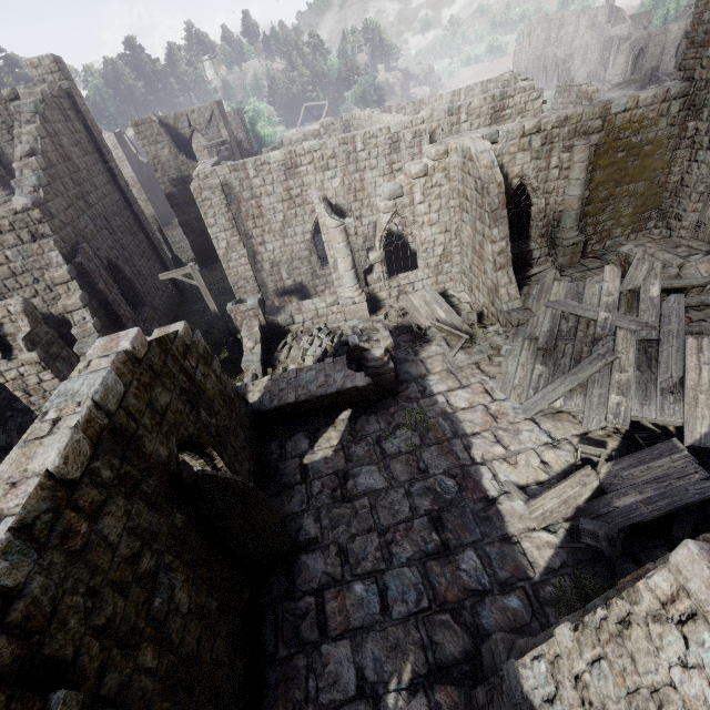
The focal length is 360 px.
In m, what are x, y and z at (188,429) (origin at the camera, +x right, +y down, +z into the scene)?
(-3.30, 1.48, 7.02)

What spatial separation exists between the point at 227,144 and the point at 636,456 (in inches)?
1188

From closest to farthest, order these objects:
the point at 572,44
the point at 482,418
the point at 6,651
the point at 6,651 → the point at 482,418 → the point at 572,44

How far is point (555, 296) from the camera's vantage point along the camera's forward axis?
12.4 m

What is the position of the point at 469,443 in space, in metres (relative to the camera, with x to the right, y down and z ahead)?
(3.23, 2.48, 9.98)

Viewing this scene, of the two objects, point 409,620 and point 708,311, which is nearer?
point 409,620

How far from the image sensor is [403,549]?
810cm

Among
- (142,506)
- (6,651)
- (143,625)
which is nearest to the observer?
(6,651)

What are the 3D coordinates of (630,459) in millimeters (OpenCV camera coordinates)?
(6358, 2418, 8188)

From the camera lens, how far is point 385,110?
23.8 meters

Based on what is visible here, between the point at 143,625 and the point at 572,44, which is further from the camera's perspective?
the point at 572,44

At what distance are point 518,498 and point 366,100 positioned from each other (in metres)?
85.7

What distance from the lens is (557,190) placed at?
1488 centimetres

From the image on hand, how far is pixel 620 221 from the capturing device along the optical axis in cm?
1636

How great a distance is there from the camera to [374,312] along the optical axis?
16.5 m

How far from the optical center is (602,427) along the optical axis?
956 cm

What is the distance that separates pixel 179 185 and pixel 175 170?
42.1 inches

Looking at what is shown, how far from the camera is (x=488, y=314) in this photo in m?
14.2

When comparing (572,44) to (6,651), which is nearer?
(6,651)

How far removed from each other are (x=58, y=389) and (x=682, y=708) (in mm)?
7973

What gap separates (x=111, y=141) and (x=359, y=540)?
5111cm

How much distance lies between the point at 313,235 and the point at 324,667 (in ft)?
54.0

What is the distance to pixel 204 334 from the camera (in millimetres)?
19250
